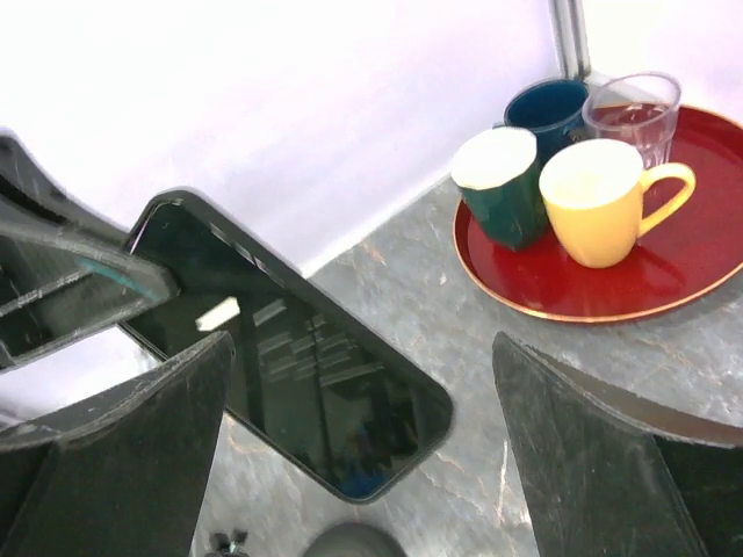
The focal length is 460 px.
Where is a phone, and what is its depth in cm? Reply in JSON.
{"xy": [320, 388], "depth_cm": 18.4}
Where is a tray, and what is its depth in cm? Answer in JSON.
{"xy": [687, 255], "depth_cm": 41.2}
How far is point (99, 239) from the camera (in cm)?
19.4
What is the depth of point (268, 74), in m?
0.547
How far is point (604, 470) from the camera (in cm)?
8.1
